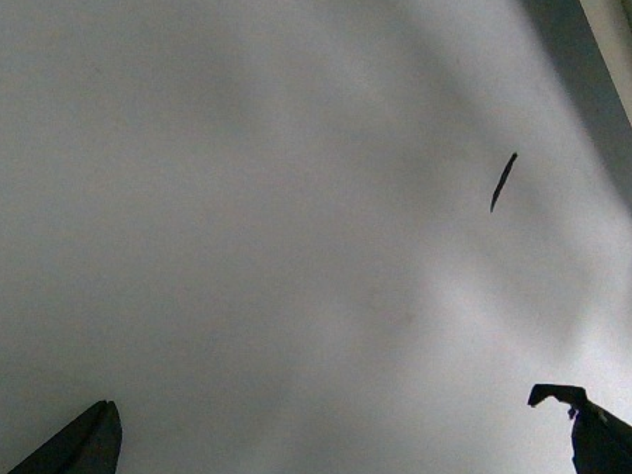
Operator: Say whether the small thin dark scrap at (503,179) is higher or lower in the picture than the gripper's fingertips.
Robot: In the picture, the small thin dark scrap at (503,179) appears higher than the gripper's fingertips.
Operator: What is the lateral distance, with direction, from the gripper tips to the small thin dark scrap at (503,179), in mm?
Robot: Probably 63 mm to the right.
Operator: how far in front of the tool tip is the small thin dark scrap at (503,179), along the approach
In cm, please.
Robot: 9.7 cm in the pointing direction.
